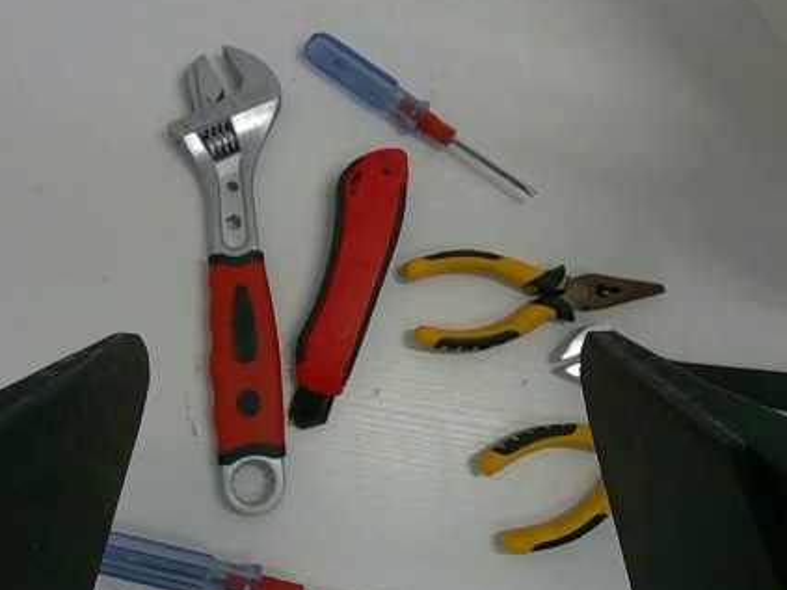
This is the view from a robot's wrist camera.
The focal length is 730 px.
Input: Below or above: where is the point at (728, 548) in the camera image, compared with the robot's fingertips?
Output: In the camera image, the point at (728, 548) is below the robot's fingertips.
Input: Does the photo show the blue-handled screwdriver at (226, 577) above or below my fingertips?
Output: In the photo, the blue-handled screwdriver at (226, 577) is below the fingertips.
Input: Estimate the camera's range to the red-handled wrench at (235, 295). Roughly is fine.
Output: Depth: 15 in.
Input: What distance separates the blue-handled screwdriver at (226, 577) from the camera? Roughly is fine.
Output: Approximately 13 in.
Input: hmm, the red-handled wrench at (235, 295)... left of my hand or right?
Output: Left, judging by the image.
